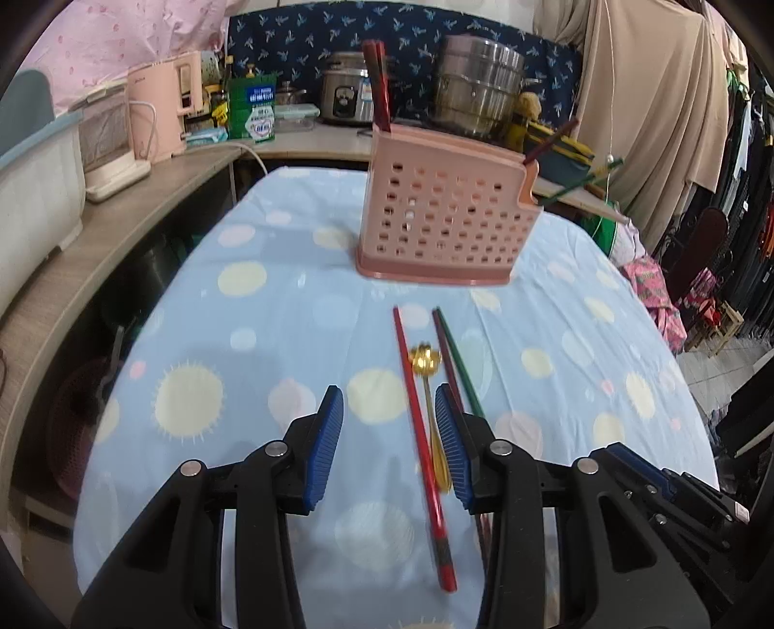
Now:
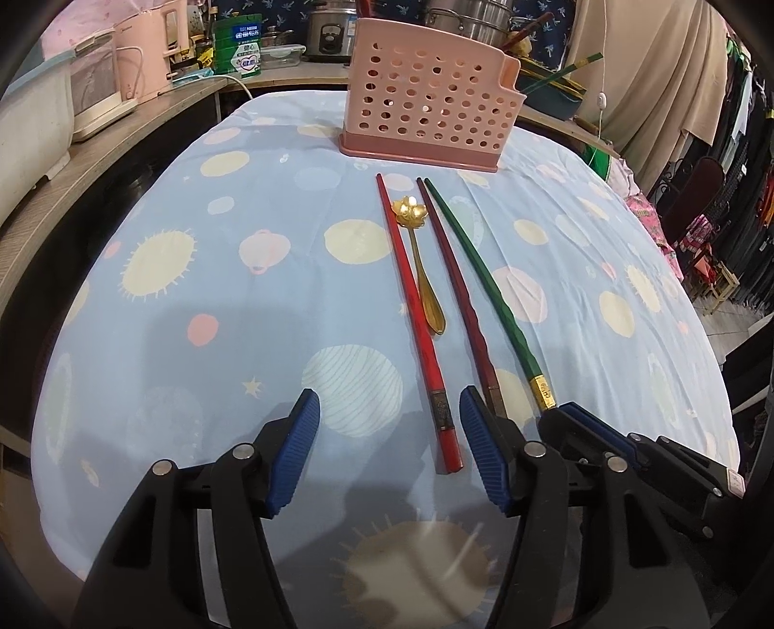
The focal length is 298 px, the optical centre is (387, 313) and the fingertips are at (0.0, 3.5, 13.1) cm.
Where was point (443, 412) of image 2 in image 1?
[445, 553]
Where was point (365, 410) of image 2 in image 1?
[384, 553]
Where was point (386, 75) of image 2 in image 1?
[405, 199]
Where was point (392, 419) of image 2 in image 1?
[406, 559]
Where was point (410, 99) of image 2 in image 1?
[429, 223]
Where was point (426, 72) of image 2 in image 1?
[446, 195]
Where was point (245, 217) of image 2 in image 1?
[267, 357]
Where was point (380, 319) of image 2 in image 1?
[396, 475]
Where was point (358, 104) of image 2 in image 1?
[376, 227]
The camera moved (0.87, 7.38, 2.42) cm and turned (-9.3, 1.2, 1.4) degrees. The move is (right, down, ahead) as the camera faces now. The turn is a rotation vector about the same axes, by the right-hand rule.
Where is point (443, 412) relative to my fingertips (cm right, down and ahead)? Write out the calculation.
Match in image 1: (445, 553)
Lens distortion: too large to triangulate
Estimated depth ≈ 13.3 cm
Right of the camera ≈ 2.6 cm
Down from the camera ≈ 4.7 cm
From the fingertips = (right, down, depth) - fingertips = (2.6, 4.7, 13.3) - (0.0, 3.5, 13.1) = (2.6, 1.2, 0.2) cm
Between the fingers? maybe
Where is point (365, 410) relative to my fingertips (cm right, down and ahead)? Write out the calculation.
Match in image 1: (384, 553)
Lens distortion: too large to triangulate
Estimated depth ≈ 13.1 cm
Right of the camera = (x - centre x) × depth / focal length = (365 - 387) × 13.1 / 298 = -1.0 cm
Down from the camera = (y - centre y) × depth / focal length = (410 - 313) × 13.1 / 298 = 4.3 cm
From the fingertips = (right, down, depth) - fingertips = (-1.0, 4.3, 13.1) - (0.0, 3.5, 13.1) = (-1.0, 0.8, 0.0) cm
Between the fingers? yes
